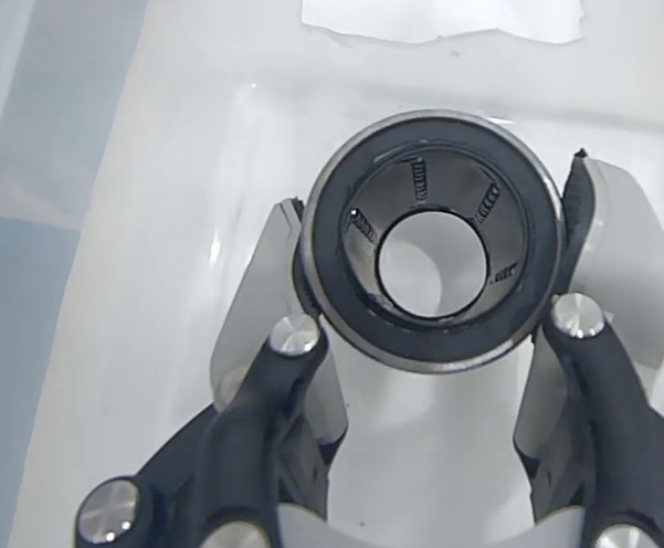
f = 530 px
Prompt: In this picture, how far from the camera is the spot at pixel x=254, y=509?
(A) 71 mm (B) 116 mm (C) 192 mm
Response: A

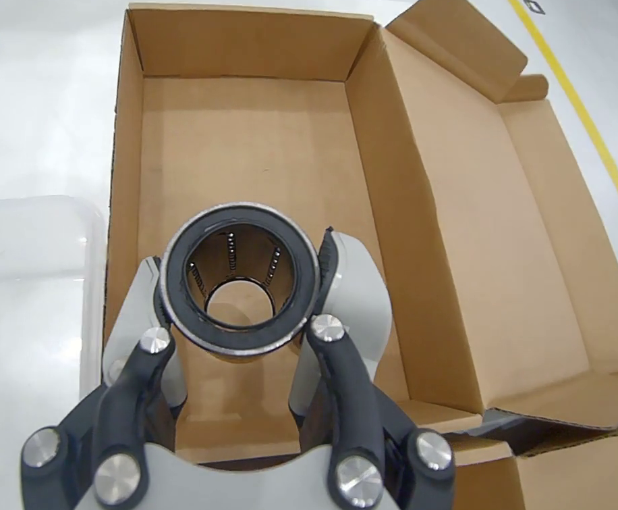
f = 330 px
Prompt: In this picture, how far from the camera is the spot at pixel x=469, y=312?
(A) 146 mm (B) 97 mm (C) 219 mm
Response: C

